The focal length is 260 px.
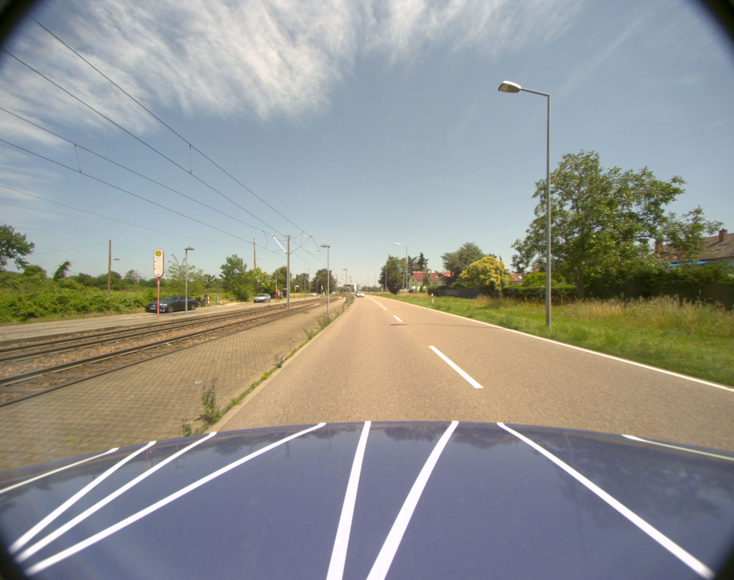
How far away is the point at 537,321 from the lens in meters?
11.9

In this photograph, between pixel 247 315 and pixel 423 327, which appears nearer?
pixel 423 327

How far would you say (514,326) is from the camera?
1002 cm

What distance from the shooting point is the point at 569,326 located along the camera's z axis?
10250 millimetres

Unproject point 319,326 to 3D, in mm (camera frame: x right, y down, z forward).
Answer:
(-1972, 1358, 10377)

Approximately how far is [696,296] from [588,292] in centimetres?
674

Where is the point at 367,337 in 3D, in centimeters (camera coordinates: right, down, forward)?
(-3, 159, 921)

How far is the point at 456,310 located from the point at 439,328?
846 cm

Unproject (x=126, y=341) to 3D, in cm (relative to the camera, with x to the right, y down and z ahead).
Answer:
(-862, 172, 920)

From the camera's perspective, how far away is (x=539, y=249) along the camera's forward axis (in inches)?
758

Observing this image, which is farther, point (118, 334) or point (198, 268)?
point (198, 268)

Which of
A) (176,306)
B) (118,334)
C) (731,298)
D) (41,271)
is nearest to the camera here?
(118,334)

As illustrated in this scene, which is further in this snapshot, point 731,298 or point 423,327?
point 731,298

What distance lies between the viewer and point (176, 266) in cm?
2644

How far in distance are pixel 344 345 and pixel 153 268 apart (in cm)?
1330

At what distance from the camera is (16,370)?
19.9 ft

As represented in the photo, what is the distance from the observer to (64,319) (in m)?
15.4

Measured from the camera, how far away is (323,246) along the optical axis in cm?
1691

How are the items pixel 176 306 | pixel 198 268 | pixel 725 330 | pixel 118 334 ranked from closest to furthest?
pixel 725 330 < pixel 118 334 < pixel 176 306 < pixel 198 268

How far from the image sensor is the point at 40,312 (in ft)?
47.6

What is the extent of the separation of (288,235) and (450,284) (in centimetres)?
3752

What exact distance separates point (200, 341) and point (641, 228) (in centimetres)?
2228

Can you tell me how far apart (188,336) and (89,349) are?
9.66ft
